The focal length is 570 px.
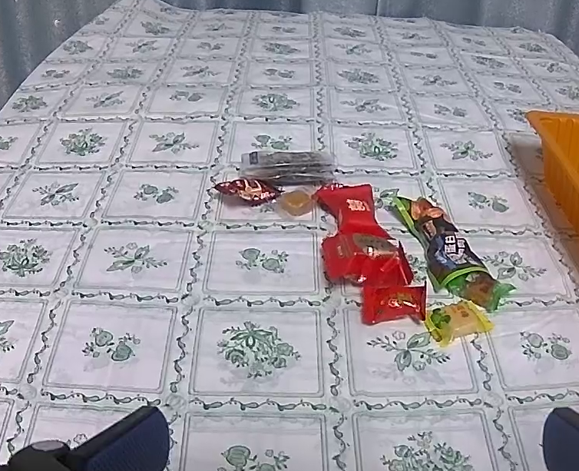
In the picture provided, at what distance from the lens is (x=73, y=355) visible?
14.51 inches

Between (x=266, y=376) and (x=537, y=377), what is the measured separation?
0.18 m

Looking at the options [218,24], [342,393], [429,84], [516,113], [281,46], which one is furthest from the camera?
[218,24]

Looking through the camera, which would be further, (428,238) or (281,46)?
(281,46)

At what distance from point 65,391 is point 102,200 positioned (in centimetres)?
20.6

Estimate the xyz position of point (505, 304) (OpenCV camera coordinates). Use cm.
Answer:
(16.2, 5.1, 41.0)

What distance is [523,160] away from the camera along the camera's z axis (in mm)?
571

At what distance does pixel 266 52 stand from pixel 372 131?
0.818 ft

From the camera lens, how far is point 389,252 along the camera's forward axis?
417mm

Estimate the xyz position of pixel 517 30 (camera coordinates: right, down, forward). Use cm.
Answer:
(39.3, -37.0, 91.6)

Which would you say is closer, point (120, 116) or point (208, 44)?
point (120, 116)

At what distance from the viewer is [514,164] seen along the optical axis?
1.847 feet

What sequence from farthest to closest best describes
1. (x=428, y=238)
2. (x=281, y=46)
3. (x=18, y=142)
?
1. (x=281, y=46)
2. (x=18, y=142)
3. (x=428, y=238)

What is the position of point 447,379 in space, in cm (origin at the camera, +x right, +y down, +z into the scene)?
(10.2, 9.4, 35.7)

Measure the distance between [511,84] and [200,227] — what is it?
485 mm

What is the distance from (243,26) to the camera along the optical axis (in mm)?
854

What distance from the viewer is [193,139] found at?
581mm

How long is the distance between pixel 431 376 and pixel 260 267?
155 mm

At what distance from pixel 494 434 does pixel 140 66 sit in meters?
0.62

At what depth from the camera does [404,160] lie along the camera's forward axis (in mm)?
562

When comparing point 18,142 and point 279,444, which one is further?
point 18,142

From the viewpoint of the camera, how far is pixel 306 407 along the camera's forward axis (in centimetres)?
34.2

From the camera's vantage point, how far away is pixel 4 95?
103.0cm
